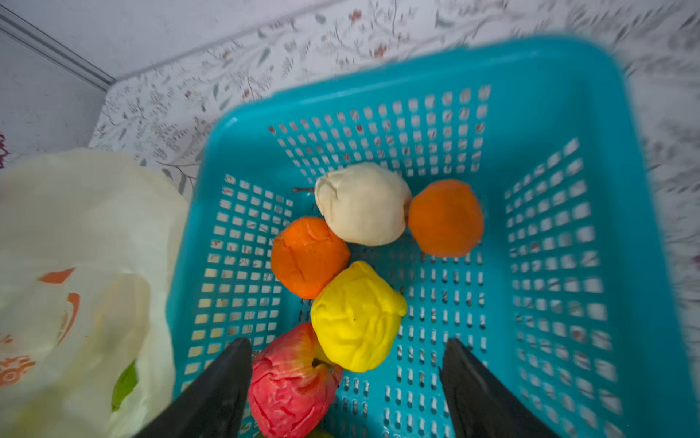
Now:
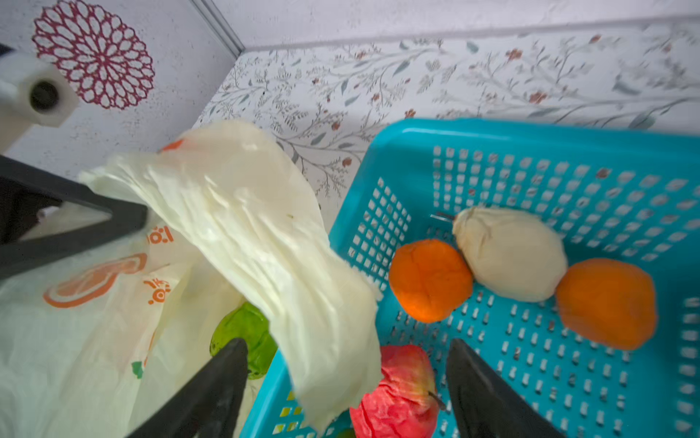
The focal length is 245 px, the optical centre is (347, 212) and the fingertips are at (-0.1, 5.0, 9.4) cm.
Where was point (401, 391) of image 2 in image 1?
[282, 372]
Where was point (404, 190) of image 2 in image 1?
[270, 177]
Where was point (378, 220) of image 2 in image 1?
[243, 216]
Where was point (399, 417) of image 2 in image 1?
[286, 397]
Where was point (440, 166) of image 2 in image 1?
[288, 144]
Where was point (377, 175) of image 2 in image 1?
[222, 174]
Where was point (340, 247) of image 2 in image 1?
[192, 259]
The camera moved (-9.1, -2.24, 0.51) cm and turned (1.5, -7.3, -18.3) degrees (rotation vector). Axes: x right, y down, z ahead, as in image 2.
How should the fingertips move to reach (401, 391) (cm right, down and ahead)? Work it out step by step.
In image 1: (282, 372)
Lens distortion: small
With the camera's turn undone = (282, 372) rotated by (-1.5, 7.3, 18.3) degrees = (267, 352)
Disparity in x = 267 - 401 = -134 px
Pixels from centre = 267 - 347 = -80 px
Depth = (focal length * move right - pixels from centre * move ahead) / disparity = (245 * (-9.1) - (-80) * 0.51) / (-134) = (-2229.5 - (-40.8)) / (-134) = -2188.7 / (-134) = 16.3 cm
Right of the camera ≈ 3.6 cm
Down from the camera ≈ 11.1 cm
Offset = (right, down, depth) - fingertips = (3.6, 11.1, 16.3) - (-0.1, 5.0, 9.4) = (3.7, 6.1, 6.9) cm
Would closing now pinch that exact spot? no
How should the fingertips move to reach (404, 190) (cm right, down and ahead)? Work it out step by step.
In image 1: (270, 177)
Lens distortion: small
With the camera's turn undone = (270, 177) rotated by (-1.5, 7.3, 18.3) degrees = (316, 167)
Disparity in x = 316 - 404 = -88 px
Pixels from centre = 316 - 347 = -31 px
Depth = (focal length * move right - pixels from centre * move ahead) / disparity = (245 * (-9.1) - (-31) * 0.51) / (-88) = (-2229.5 - (-15.81)) / (-88) = -2213.69 / (-88) = 25.2 cm
Right of the camera ≈ 5.8 cm
Down from the camera ≈ -2.1 cm
Offset = (right, down, depth) - fingertips = (5.8, -2.1, 25.2) - (-0.1, 5.0, 9.4) = (5.9, -7.1, 15.8) cm
Would closing now pinch that exact spot? no
